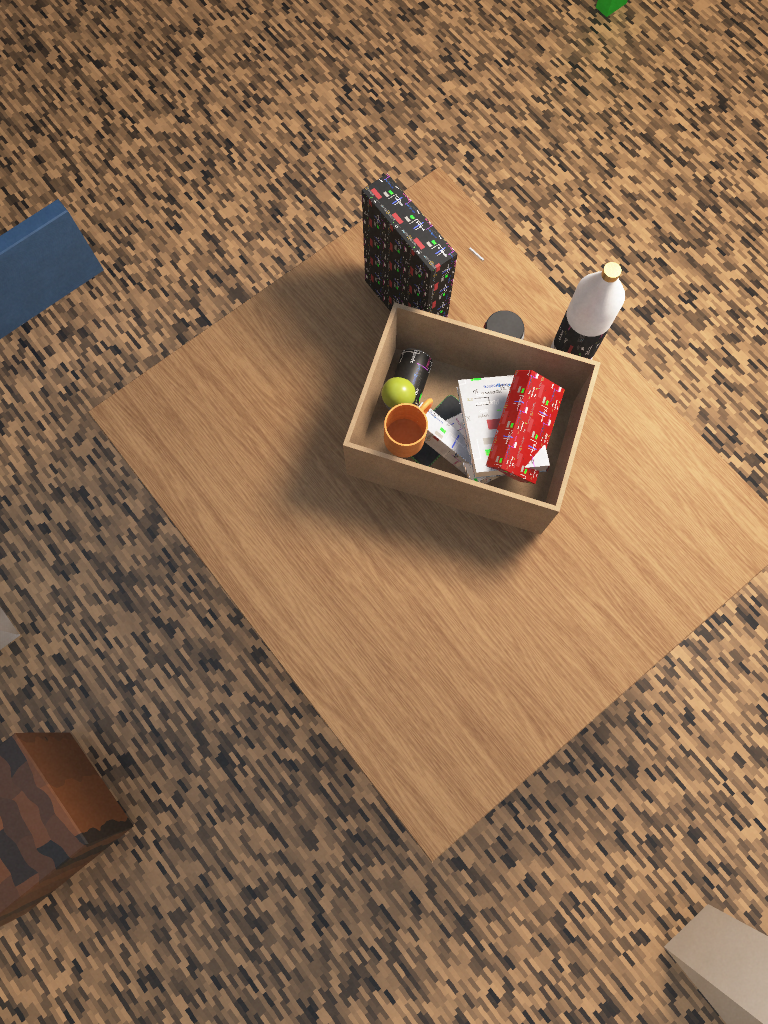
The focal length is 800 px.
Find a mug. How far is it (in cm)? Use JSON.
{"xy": [406, 428], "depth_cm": 149.9}
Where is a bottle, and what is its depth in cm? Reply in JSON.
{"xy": [591, 312], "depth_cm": 142.5}
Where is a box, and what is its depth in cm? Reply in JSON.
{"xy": [525, 425], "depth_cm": 144.5}
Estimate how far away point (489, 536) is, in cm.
155.8
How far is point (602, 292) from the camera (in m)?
1.39
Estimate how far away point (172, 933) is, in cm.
211.5
